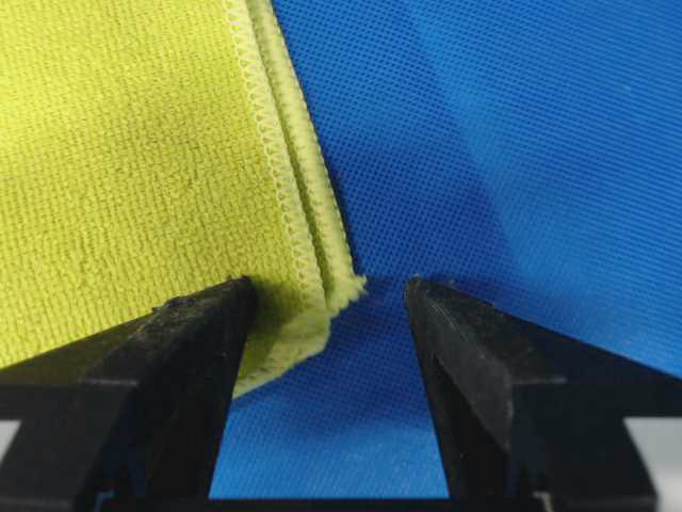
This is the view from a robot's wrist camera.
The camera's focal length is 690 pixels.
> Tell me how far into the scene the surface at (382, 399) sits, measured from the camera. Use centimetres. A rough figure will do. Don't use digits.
seventeen centimetres
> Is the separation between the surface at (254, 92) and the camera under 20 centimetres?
yes
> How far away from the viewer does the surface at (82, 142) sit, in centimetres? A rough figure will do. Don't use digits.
sixteen centimetres
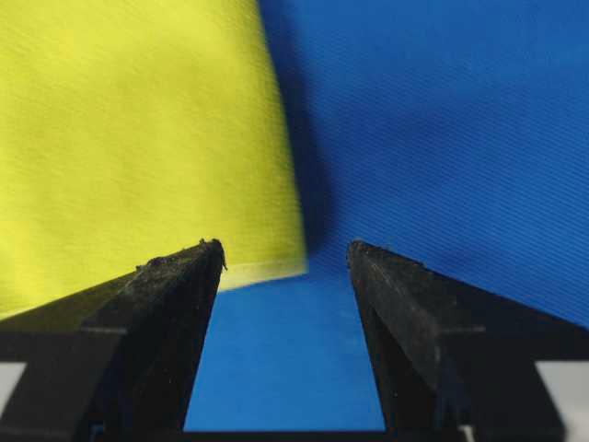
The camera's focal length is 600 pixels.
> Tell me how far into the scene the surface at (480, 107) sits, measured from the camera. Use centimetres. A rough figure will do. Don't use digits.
twenty-one centimetres
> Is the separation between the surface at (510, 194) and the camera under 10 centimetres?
no
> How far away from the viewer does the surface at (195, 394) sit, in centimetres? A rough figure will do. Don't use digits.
twenty-two centimetres
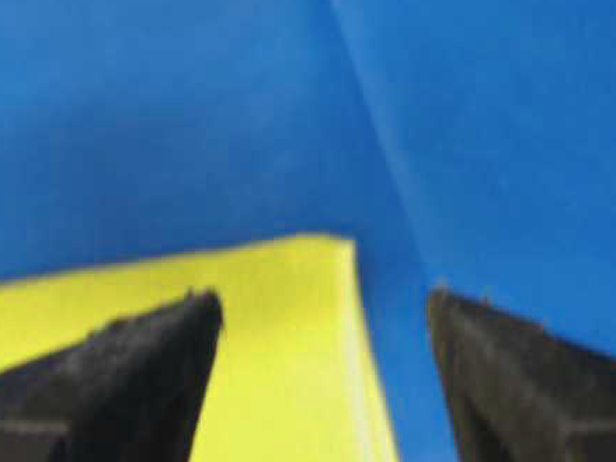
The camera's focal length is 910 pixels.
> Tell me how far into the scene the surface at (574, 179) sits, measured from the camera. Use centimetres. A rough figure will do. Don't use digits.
thirty-five centimetres
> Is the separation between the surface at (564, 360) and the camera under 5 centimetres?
no
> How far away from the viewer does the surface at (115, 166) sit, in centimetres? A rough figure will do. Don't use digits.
thirty-five centimetres
